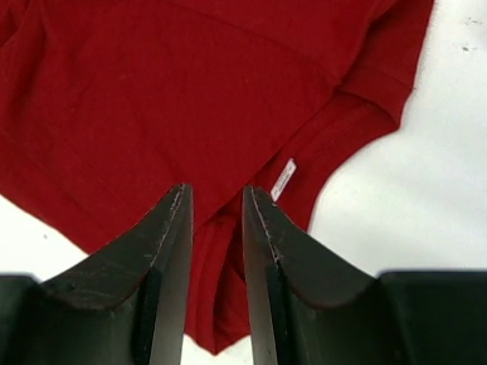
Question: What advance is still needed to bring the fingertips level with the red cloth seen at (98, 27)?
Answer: 18.8 centimetres

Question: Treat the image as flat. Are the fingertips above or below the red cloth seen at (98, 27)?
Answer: below

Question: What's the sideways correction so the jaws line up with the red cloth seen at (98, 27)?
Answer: 8.0 centimetres to the left

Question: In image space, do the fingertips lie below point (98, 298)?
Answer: no

